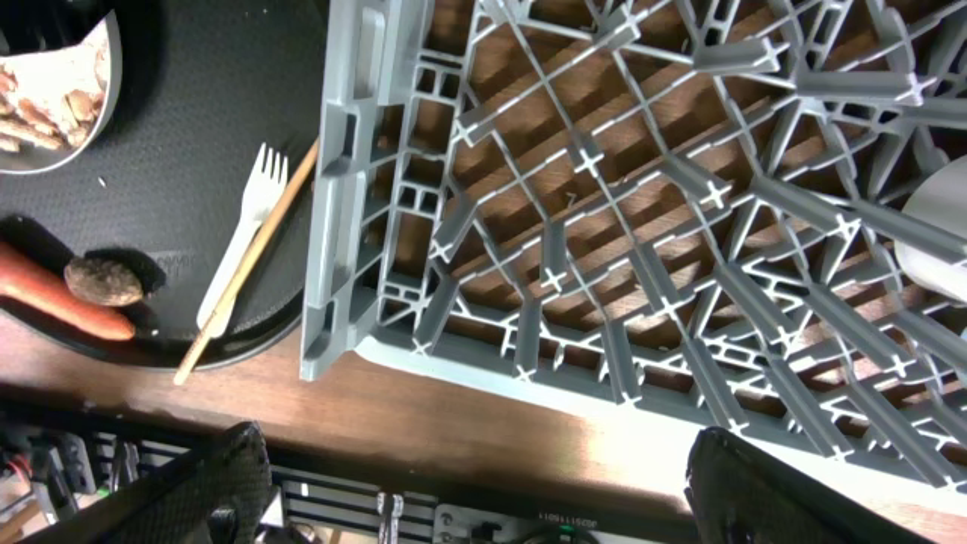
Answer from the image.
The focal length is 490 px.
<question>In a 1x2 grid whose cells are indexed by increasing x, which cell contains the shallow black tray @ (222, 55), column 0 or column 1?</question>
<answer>Column 0</answer>
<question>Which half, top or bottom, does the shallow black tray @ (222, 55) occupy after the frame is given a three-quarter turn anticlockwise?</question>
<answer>Top</answer>
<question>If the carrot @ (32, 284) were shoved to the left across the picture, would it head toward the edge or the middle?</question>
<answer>The edge</answer>
